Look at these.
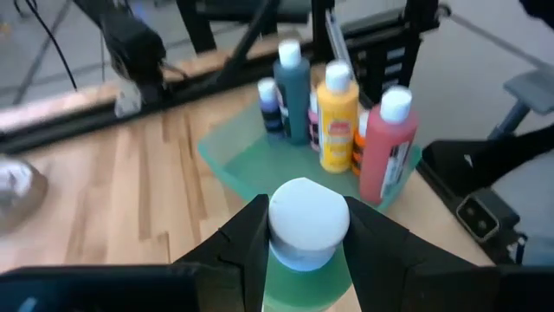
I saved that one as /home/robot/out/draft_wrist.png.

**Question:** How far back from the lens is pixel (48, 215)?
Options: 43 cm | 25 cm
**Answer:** 43 cm

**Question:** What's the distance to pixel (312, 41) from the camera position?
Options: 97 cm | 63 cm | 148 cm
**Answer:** 63 cm

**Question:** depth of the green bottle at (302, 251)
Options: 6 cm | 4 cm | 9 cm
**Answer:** 9 cm

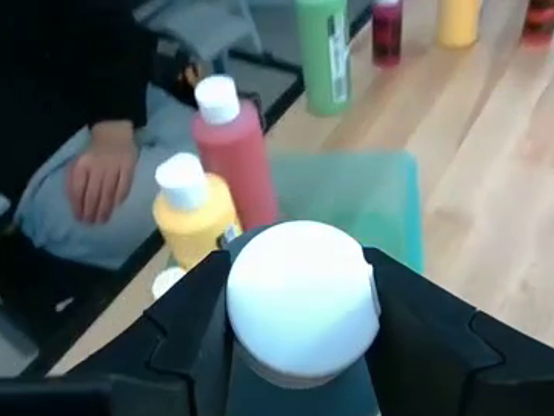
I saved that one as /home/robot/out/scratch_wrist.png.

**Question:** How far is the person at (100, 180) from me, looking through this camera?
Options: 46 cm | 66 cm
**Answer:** 66 cm

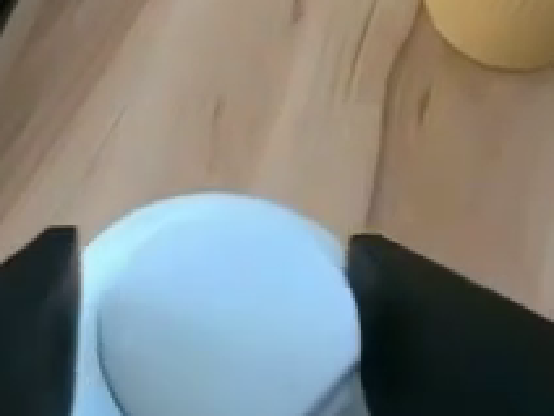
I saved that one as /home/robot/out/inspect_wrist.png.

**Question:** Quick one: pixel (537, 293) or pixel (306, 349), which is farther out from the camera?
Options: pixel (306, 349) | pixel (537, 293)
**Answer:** pixel (537, 293)

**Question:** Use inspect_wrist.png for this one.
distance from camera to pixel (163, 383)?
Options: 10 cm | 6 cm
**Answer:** 10 cm

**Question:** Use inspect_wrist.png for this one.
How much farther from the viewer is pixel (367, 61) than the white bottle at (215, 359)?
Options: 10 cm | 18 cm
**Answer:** 18 cm

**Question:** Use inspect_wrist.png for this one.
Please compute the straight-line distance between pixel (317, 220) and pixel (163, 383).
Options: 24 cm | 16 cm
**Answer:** 16 cm

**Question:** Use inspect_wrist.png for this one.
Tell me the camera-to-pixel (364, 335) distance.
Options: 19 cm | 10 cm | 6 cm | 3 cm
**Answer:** 10 cm

